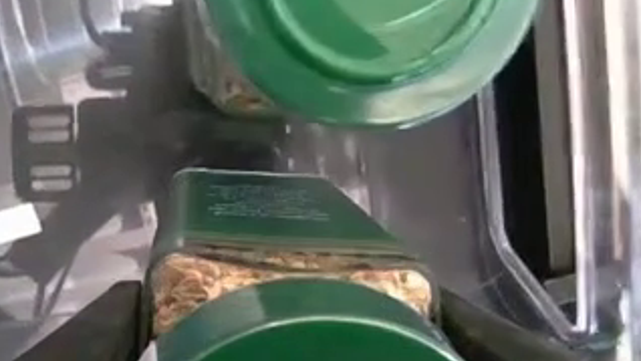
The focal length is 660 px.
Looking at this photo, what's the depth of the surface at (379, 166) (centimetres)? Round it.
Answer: I'd say 22 centimetres.
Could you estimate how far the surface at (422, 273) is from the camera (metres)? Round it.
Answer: That's 0.10 metres.
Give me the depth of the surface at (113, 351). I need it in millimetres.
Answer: Close to 80 millimetres.
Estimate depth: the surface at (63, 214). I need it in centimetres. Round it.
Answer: The depth is 19 centimetres.
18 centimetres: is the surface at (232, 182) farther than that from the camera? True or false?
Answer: false
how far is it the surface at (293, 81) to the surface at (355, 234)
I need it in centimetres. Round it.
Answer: approx 3 centimetres
